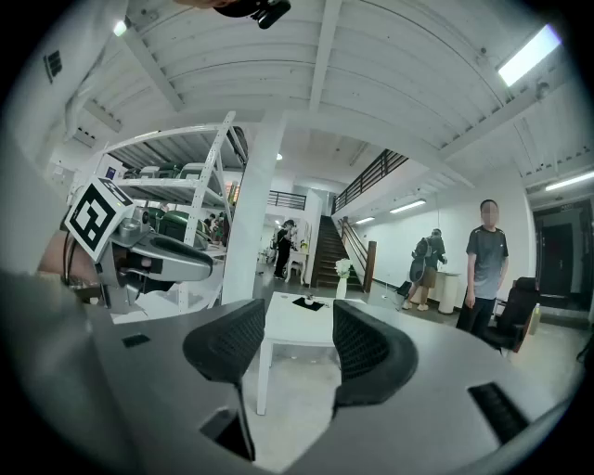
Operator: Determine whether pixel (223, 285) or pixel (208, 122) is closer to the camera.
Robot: Pixel (223, 285) is closer.
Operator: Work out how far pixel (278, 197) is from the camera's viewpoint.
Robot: It's about 6.67 metres away.
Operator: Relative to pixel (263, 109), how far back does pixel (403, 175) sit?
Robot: It's 1.03 metres farther away.
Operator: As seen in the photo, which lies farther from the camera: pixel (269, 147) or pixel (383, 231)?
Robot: Pixel (383, 231) is further away.
